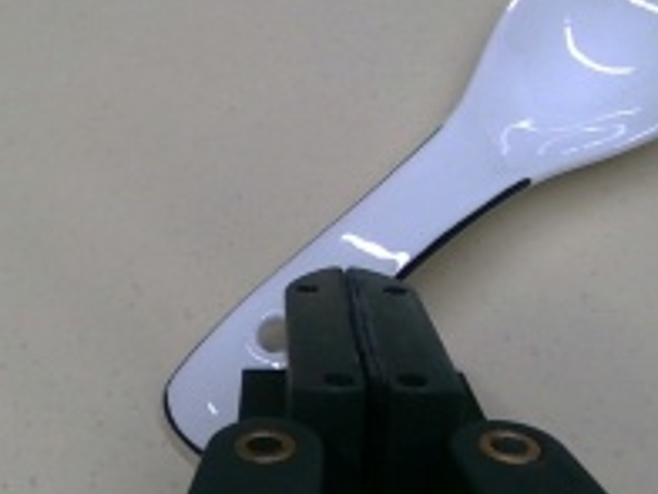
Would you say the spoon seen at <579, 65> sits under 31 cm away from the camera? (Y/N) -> Y
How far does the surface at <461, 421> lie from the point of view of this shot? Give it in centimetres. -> Approx. 7.6 cm
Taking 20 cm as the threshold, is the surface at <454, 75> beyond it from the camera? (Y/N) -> N
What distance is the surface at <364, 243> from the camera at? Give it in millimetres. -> Approx. 119 mm
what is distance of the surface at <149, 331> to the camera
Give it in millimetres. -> Approx. 124 mm
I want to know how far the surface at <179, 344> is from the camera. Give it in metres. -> Approx. 0.123 m
